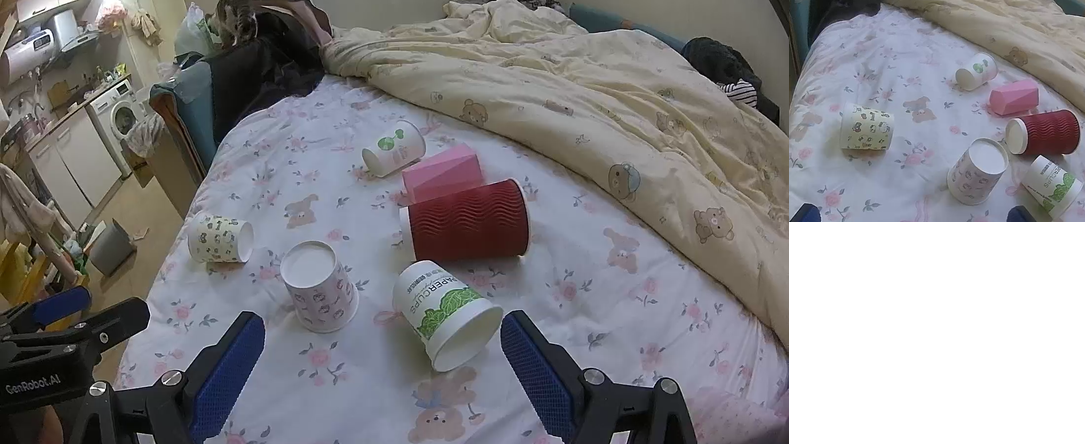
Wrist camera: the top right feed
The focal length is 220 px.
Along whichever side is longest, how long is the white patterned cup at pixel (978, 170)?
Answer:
9.1 cm
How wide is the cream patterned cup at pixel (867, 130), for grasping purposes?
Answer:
7.1 cm
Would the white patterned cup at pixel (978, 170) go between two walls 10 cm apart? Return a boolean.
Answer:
true
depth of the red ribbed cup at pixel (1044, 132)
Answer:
30.7 cm
